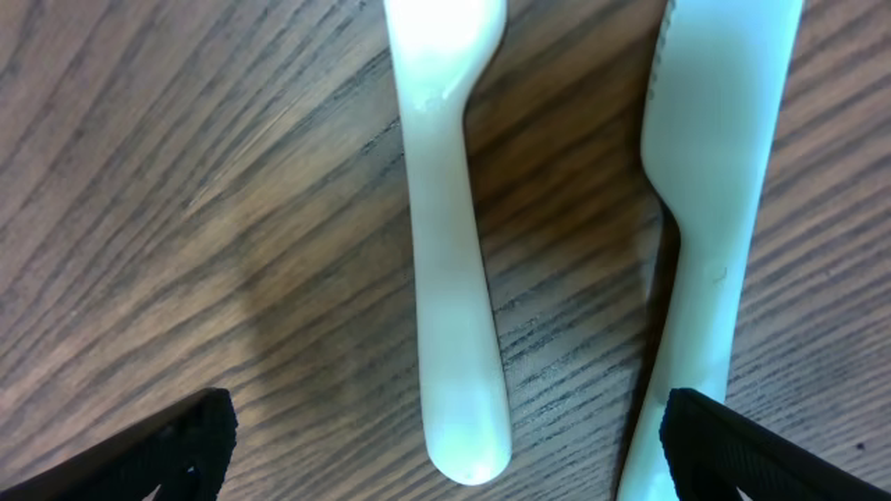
<question>Compute the up-down displacement of the white plastic utensil at (x=453, y=280) from the gripper's pointing axis in the tool frame.</question>
<answer>About 0.021 m up.</answer>
<question>Please report the distance between the lens and the white plastic utensil at (x=453, y=280).</question>
<answer>Roughly 0.104 m from the viewpoint.</answer>
<question>How far laterally do the gripper fingers have to travel to be aligned with the white plastic utensil at (x=453, y=280)?</question>
<answer>0.003 m to the right to line up with the white plastic utensil at (x=453, y=280).</answer>
